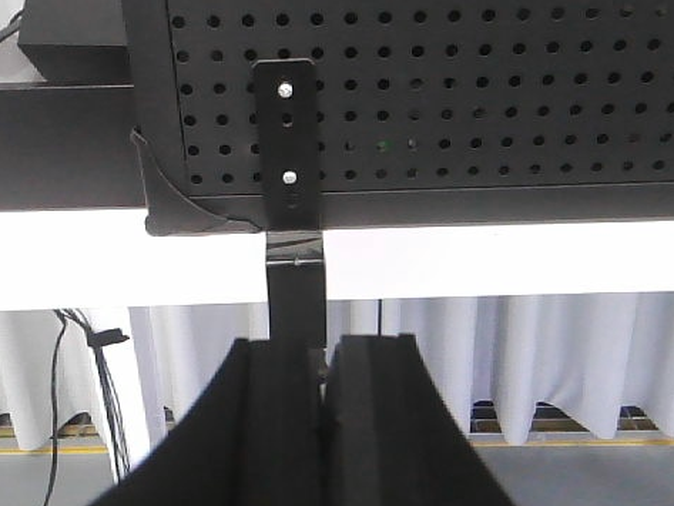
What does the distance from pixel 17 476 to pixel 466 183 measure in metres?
1.247

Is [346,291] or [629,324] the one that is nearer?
[346,291]

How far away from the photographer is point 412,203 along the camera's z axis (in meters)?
0.370

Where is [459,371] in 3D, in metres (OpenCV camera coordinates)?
(0.224, 0.216, 1.305)

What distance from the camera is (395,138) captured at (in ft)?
1.151

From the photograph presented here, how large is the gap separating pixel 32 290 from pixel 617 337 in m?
1.144

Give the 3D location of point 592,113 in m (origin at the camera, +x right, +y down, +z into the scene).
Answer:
(0.127, -0.070, 0.349)

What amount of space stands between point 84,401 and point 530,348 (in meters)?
0.845

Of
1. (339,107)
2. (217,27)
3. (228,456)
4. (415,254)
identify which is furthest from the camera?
(415,254)

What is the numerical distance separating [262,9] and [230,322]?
102.9cm

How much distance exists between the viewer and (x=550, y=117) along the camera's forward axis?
0.349m

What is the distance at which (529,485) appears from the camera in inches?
52.26

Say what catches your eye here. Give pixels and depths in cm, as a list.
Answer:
- black box (27, 109): 36.9 cm
- black bracket (289, 151): 34.9 cm

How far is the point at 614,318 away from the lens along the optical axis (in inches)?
50.05

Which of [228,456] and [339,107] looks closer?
[228,456]

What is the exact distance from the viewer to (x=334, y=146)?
35.2 centimetres

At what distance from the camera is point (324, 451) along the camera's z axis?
0.289 feet

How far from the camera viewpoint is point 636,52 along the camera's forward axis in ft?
1.095
